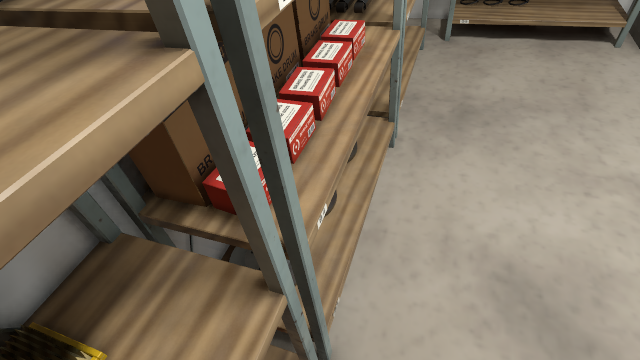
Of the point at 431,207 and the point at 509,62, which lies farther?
the point at 509,62

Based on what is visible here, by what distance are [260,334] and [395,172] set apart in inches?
41.03

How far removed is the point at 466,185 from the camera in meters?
1.317

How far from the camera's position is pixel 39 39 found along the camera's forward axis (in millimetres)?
297

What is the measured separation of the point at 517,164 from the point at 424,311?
0.762 m

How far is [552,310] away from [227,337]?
929 millimetres

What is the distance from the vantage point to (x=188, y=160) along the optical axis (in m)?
0.587

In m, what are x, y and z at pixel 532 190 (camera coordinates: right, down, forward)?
(0.791, 0.039, 1.266)

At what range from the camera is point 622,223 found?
112.8cm

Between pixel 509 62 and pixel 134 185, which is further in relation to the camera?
pixel 509 62

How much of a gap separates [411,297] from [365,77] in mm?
661

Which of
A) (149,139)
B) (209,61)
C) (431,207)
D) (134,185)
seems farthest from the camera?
(431,207)

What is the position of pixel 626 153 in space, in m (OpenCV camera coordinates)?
(1.215, -0.105, 1.349)

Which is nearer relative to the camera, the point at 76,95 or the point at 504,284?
the point at 76,95

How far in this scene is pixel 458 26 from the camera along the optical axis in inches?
92.62

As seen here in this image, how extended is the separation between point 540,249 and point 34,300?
1.285 m

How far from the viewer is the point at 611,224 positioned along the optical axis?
3.707ft

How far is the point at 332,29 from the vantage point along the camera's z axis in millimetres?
1038

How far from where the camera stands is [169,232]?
801mm

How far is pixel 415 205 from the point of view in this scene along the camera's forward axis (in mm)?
1273

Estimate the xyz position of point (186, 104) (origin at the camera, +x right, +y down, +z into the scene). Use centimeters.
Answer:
(-22.1, -12.5, 56.2)

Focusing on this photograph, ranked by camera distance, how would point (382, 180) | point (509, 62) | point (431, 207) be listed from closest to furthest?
point (431, 207), point (382, 180), point (509, 62)

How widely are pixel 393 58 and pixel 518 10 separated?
1.429 m
